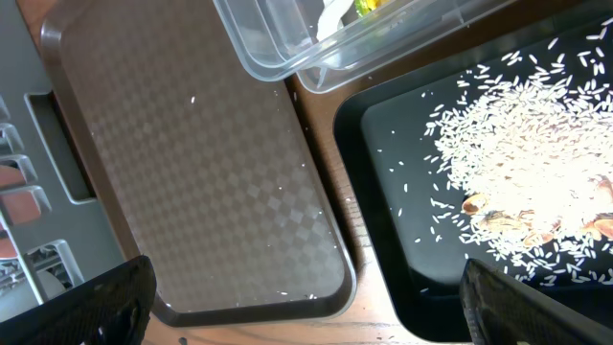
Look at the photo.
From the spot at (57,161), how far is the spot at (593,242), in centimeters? 52.5 cm
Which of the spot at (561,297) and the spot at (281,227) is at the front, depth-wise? the spot at (561,297)
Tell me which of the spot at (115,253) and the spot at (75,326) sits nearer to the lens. the spot at (75,326)
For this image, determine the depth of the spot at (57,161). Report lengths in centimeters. 38.0 cm
